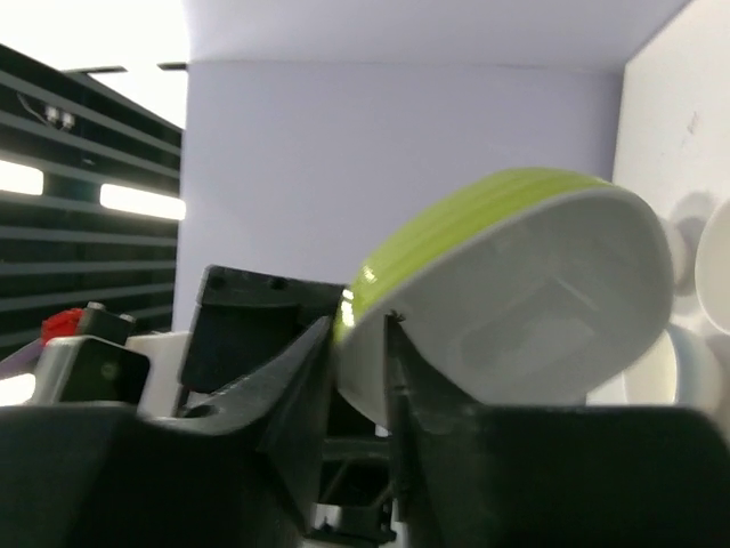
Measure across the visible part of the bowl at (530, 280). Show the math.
Physical size ≈ 9.9 cm
Edges: (340, 310), (672, 271)
Apparent size = √((672 − 340)² + (310 − 271)²) = 334 px
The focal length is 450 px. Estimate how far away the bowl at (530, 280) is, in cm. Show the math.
Depth = focal length × physical size / apparent size = 450 × 9.9 / 334 = 13.3 cm
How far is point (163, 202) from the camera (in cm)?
256.2
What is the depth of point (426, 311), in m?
0.140
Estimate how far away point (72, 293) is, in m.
2.286
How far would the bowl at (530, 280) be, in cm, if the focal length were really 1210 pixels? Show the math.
Depth = focal length × physical size / apparent size = 1210 × 9.9 / 334 = 35.9 cm
